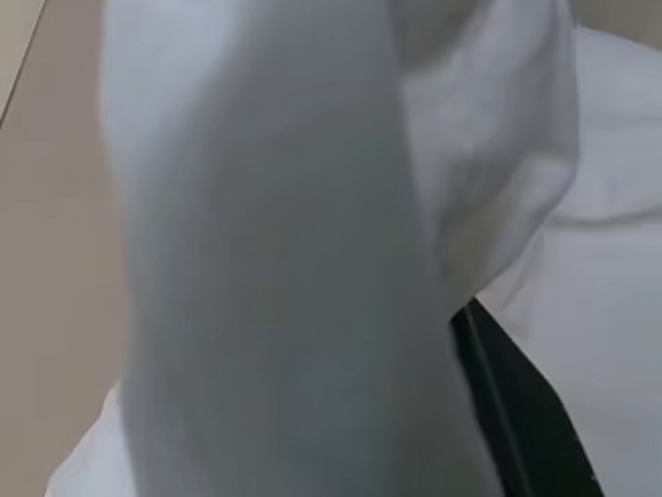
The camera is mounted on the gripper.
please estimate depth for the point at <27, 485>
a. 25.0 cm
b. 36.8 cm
a
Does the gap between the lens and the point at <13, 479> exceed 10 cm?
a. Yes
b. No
a
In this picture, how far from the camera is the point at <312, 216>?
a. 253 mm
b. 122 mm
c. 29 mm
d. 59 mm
d
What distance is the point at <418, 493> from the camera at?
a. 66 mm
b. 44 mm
a
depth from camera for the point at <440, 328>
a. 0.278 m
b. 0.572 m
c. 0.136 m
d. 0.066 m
d
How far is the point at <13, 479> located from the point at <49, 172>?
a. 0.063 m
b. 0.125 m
b
